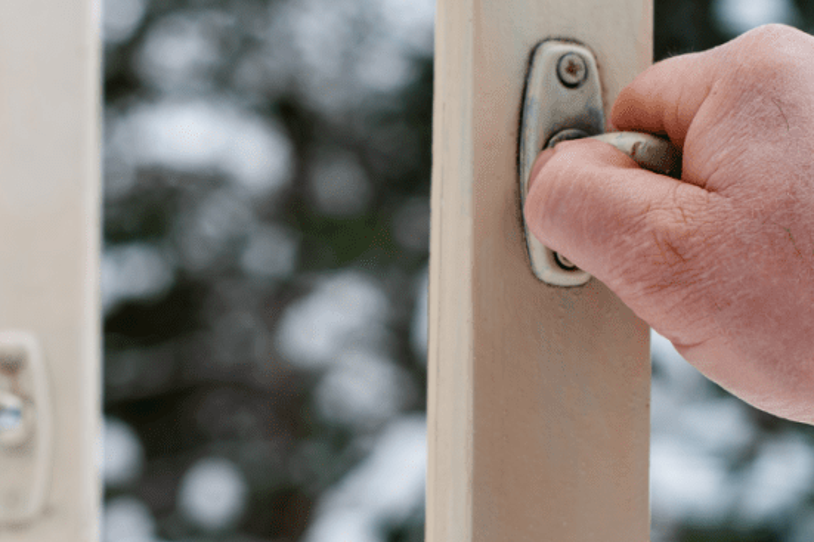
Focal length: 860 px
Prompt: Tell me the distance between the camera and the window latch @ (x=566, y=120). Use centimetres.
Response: 26.4 cm

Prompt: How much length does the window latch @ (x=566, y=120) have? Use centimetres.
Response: 7.4 cm

